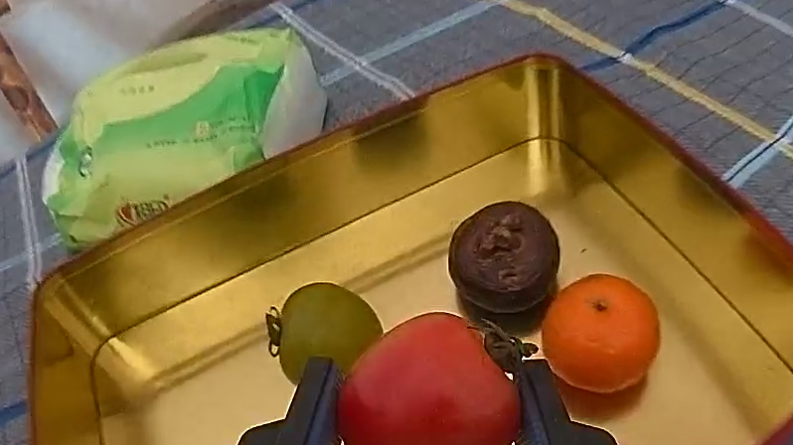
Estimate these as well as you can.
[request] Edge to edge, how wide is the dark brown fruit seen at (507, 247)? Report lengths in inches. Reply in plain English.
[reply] roughly 1.5 in
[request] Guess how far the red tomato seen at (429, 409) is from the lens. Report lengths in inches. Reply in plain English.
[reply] Depth: 4.0 in.
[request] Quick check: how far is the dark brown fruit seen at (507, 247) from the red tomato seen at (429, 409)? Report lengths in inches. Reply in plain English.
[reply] Straight line: 4.5 in.
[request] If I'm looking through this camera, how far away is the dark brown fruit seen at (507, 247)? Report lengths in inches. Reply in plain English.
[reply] 8.3 in, roughly.
